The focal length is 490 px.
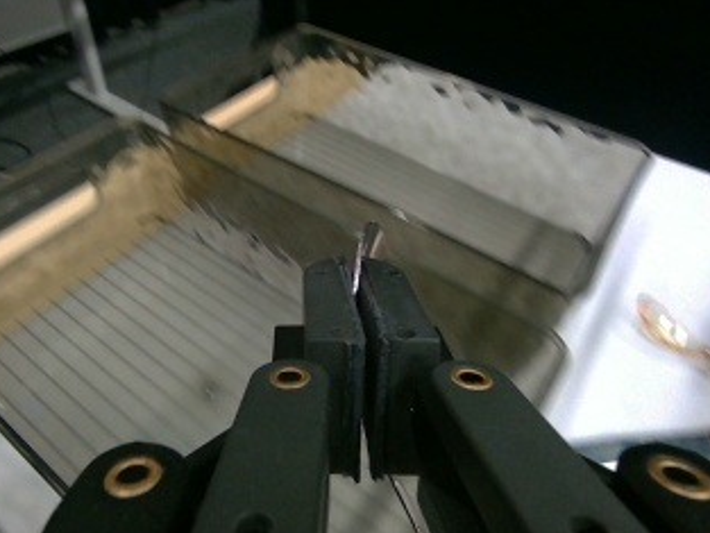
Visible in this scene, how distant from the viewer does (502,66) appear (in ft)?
2.10

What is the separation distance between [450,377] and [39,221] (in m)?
0.27

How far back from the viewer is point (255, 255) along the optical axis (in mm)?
302

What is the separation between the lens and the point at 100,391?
239 millimetres

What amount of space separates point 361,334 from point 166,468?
0.04 meters

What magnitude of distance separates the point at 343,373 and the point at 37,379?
0.23m

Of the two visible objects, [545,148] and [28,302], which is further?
[545,148]

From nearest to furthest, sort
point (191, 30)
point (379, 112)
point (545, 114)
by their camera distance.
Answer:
point (545, 114), point (379, 112), point (191, 30)

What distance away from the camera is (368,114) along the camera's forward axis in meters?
0.40

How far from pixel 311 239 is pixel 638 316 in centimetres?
20.8

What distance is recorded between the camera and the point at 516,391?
0.07 metres

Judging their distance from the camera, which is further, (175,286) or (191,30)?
(191,30)

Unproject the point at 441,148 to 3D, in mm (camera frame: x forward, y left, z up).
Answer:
(382, -64, 90)

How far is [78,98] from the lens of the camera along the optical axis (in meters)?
1.49

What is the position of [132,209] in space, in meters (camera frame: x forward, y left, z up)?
(0.307, 0.144, 0.037)

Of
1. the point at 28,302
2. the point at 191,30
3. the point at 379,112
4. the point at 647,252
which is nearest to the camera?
the point at 28,302

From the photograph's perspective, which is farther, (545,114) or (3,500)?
(545,114)

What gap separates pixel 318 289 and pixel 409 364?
0.080ft

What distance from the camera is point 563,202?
0.35 metres

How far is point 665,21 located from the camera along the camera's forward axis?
52.1cm

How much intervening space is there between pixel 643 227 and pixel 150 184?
1.129 ft

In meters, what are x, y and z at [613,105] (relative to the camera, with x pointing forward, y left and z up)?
(0.589, -0.292, 0.183)

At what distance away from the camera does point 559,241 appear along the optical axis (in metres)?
0.35
